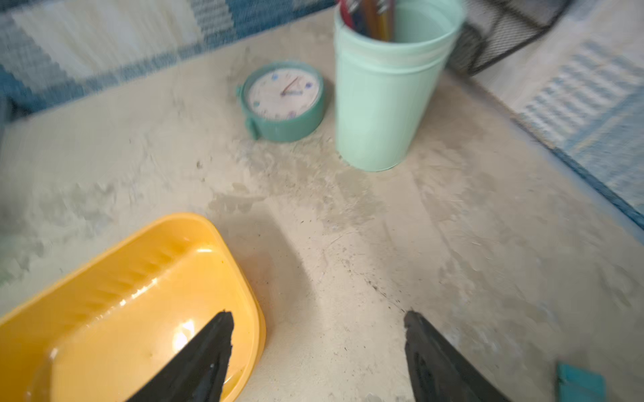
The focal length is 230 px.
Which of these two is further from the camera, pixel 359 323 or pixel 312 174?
pixel 312 174

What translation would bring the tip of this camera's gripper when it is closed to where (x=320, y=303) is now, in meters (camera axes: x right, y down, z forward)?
(0.002, 0.053, 0.147)

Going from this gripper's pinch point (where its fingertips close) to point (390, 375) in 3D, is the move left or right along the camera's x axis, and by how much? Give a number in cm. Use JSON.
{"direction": "right", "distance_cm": 6.8}

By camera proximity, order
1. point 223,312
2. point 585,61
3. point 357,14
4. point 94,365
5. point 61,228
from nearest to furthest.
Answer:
point 223,312
point 357,14
point 94,365
point 585,61
point 61,228

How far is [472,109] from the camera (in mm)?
348

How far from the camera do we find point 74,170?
0.339m

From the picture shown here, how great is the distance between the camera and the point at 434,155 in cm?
31.4

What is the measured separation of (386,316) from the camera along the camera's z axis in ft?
0.765

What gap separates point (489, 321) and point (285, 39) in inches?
20.74

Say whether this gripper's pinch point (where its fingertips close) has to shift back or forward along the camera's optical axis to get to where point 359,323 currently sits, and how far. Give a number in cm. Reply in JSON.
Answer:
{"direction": "forward", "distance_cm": 13.7}

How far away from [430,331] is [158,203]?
345 mm

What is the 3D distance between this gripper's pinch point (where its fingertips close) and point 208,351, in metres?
0.042

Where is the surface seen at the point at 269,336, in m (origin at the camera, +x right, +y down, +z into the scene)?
(-0.050, 0.131, 0.231)

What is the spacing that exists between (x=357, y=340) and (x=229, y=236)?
0.182 metres

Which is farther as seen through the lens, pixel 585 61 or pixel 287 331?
pixel 585 61

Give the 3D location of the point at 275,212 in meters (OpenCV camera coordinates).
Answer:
(-0.054, 0.016, 0.291)

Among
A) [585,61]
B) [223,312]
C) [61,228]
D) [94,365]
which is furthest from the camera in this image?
[61,228]

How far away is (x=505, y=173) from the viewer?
29.6cm

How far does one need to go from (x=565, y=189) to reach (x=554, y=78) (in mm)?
136

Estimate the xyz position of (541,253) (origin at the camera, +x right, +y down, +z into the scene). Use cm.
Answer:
(24.8, 5.7, 25.1)

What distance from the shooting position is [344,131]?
0.276 metres

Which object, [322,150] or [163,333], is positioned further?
[322,150]

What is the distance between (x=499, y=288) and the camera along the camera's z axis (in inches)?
9.37

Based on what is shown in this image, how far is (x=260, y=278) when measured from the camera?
257mm

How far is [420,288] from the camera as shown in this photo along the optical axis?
0.243 m

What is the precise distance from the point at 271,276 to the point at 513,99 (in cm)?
42.4

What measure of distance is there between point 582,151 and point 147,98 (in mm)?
667
